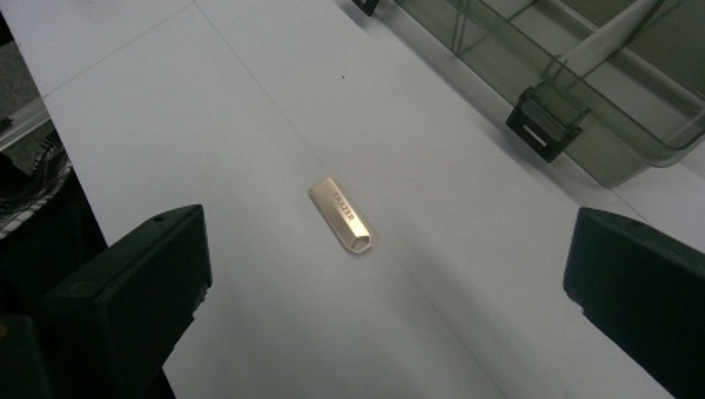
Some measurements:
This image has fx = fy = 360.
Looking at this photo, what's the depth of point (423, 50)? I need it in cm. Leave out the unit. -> 19.0
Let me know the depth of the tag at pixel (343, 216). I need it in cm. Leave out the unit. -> 16.5
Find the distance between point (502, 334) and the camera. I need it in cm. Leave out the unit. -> 14.3
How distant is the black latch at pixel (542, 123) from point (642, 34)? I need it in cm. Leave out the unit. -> 7.5
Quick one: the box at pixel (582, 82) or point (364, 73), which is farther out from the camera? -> point (364, 73)
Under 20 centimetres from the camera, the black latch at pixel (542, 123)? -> Yes.
